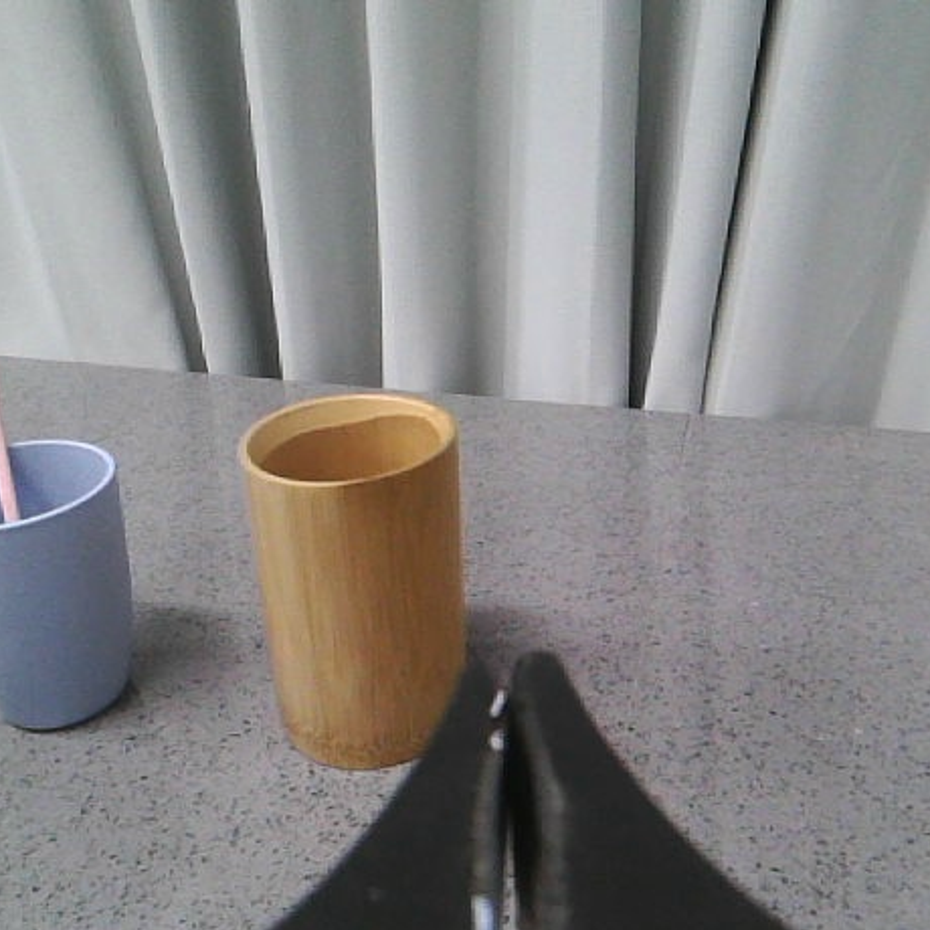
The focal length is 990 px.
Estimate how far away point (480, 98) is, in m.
0.677
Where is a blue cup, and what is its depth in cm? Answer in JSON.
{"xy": [31, 591], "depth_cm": 37.6}
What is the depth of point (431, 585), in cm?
36.8
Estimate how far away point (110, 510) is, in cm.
39.6
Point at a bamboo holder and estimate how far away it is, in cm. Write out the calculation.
Pixel: (381, 652)
Endpoints: (343, 397), (377, 768)
Size in pixels = √((377 − 343)² + (768 − 397)²) = 373 px
Physical size ≈ 14.8 cm
Distance = focal length × physical size ÷ size in pixels = 990 × 14.8 ÷ 373 = 39.3 cm
